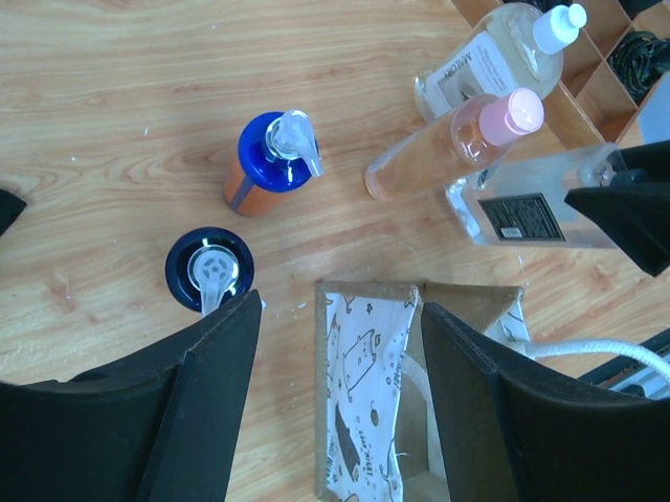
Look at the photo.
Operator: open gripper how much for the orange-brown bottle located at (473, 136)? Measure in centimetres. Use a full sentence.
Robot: The estimated width of the orange-brown bottle located at (473, 136) is 4.9 cm.
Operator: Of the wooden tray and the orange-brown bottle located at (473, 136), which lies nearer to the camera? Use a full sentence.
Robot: Looking at the wooden tray and the orange-brown bottle located at (473, 136), the camera sits closer to the orange-brown bottle.
